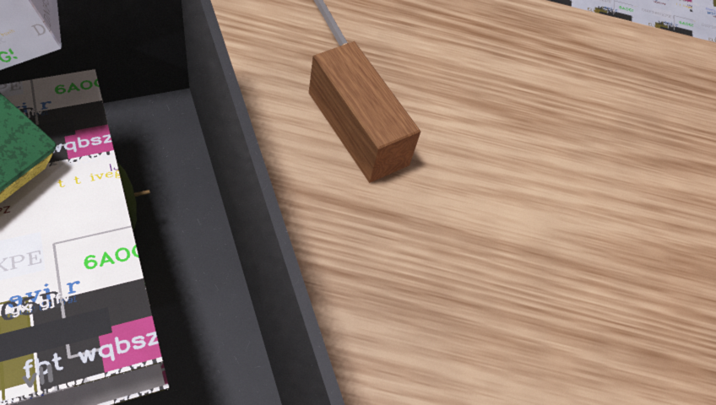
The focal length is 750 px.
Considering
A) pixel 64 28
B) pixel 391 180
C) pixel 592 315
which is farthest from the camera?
pixel 391 180

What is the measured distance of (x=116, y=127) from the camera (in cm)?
58.5

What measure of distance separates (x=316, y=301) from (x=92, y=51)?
24.3 cm

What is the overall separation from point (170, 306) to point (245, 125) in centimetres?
17.7

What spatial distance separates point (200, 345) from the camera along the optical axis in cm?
50.4

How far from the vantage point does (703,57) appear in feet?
2.353

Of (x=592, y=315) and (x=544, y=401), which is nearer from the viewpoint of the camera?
(x=544, y=401)

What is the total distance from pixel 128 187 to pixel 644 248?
1.292ft

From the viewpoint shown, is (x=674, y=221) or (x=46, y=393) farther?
(x=674, y=221)

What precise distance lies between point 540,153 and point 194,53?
29.5 centimetres

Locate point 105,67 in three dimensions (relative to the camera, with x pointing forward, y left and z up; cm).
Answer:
(56.3, 18.9, 10.2)

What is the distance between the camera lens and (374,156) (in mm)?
563

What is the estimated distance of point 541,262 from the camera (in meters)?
0.576

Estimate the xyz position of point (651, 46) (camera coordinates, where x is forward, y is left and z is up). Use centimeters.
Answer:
(71.5, -27.9, 14.8)

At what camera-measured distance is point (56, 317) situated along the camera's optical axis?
362mm

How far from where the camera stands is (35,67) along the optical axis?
1.771 ft

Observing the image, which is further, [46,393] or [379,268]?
[379,268]

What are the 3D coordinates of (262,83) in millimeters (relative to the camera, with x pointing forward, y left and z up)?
(630, 80, 100)

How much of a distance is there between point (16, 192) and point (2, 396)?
0.420 ft

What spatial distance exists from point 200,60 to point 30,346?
0.745 ft

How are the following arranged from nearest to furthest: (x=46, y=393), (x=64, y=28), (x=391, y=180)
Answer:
(x=46, y=393)
(x=64, y=28)
(x=391, y=180)

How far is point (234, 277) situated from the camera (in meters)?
0.533

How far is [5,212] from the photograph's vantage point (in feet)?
1.334
